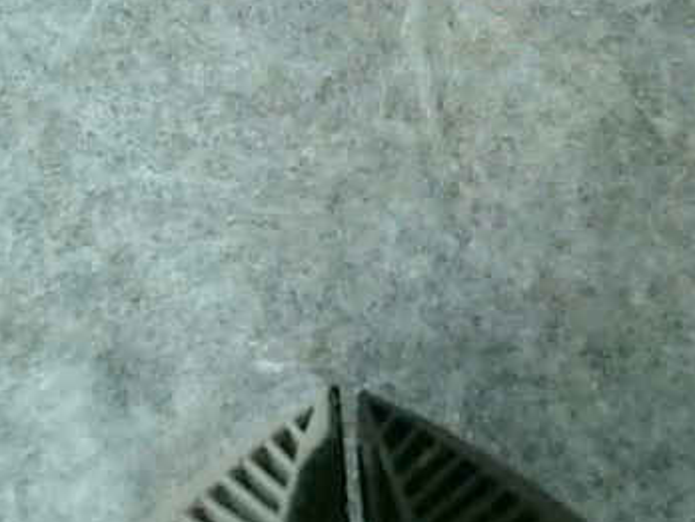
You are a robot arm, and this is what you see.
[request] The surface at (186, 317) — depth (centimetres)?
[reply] Roughly 16 centimetres from the viewpoint.
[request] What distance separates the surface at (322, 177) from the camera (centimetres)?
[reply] About 16 centimetres.
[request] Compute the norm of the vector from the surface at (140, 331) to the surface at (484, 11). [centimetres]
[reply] ~8 centimetres
